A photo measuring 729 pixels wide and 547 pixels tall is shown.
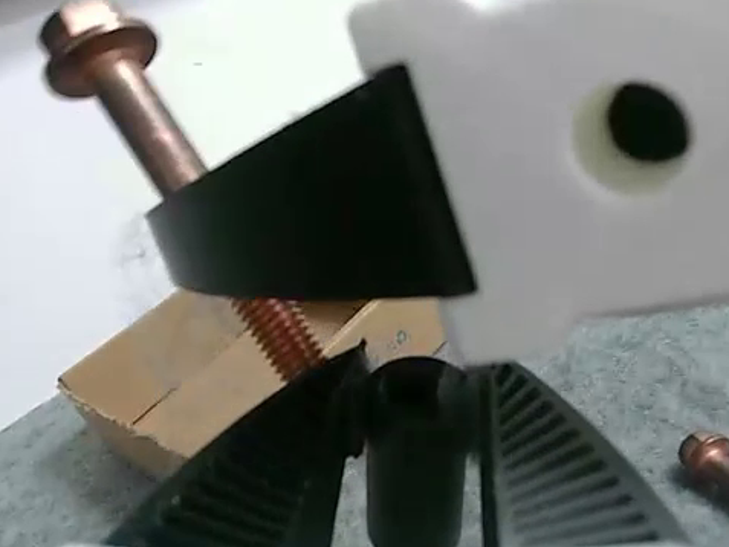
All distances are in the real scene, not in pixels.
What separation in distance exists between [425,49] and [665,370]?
27.1 cm

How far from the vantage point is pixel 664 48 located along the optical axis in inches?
2.33

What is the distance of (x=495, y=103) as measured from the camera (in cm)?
6.8

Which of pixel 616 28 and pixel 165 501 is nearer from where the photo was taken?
pixel 616 28

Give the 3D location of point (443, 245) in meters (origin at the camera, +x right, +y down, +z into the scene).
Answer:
(0.009, -0.003, 0.076)

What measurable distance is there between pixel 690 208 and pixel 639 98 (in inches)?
0.44

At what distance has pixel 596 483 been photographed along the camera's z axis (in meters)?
0.090

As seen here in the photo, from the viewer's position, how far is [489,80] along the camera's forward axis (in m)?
0.068

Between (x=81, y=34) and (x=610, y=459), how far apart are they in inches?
4.36

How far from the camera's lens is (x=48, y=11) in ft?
1.465

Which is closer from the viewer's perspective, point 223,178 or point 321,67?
point 223,178

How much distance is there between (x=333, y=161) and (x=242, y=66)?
48.8cm

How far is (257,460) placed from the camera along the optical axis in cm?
10.1

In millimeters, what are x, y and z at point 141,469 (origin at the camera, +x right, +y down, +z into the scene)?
(-115, 102, 367)

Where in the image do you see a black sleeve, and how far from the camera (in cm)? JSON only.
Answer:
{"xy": [419, 471], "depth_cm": 12.2}

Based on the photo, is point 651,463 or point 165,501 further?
point 651,463

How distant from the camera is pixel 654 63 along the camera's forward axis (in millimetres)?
60

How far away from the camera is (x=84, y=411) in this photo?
36.7 cm
